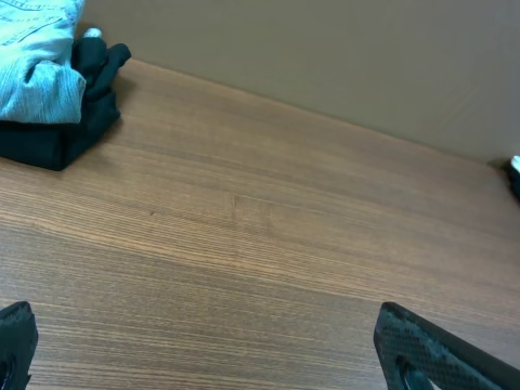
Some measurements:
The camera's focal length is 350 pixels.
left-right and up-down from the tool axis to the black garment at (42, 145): left: 140 millimetres, then down: 20 millimetres
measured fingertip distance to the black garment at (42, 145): 257 millimetres
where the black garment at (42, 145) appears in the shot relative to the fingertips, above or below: above
